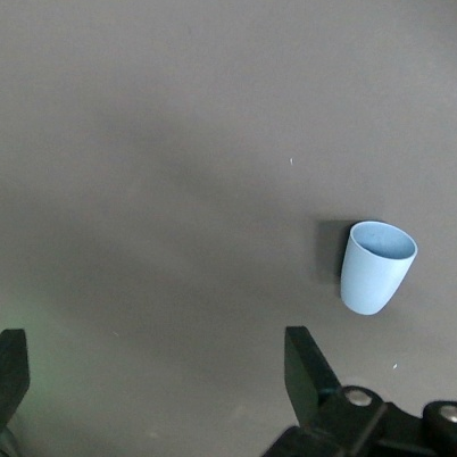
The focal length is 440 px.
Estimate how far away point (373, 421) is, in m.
0.097
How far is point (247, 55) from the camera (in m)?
0.467
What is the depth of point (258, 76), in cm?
47.8
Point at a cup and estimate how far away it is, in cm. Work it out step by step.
Pixel: (365, 274)
Edge pixels: (350, 308), (391, 226)
Apparent size = √((391 − 350)² + (308 − 226)²) = 92 px
Physical size ≈ 11.9 cm
Depth = focal length × physical size ÷ apparent size = 440 × 11.9 ÷ 92 = 56.9 cm
